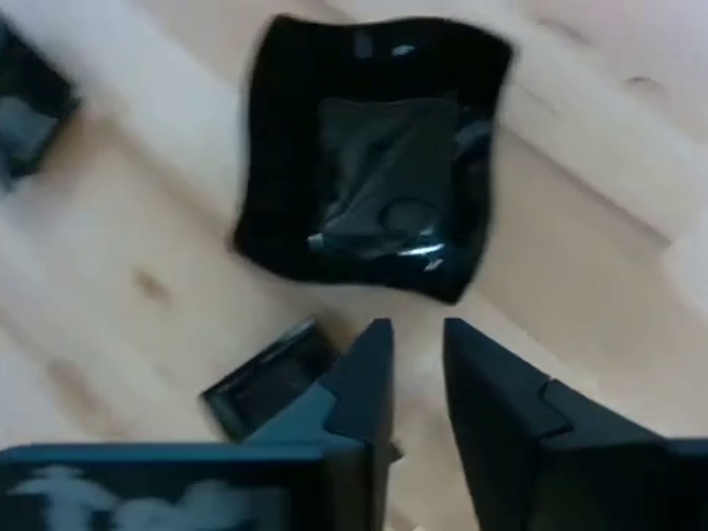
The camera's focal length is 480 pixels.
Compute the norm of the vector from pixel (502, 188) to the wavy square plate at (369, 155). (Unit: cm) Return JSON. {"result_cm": 5.2}
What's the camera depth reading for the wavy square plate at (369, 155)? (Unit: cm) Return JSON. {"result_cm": 18.7}
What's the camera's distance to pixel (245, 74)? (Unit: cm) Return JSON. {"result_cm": 20.7}
